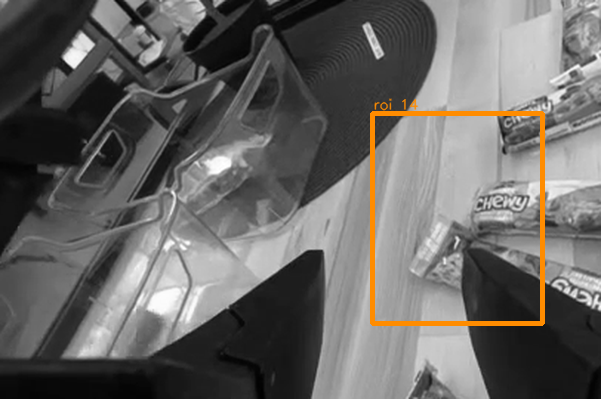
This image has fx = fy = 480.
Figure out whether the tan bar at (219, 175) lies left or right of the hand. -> Left
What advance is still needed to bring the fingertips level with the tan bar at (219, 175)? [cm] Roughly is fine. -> 24 centimetres
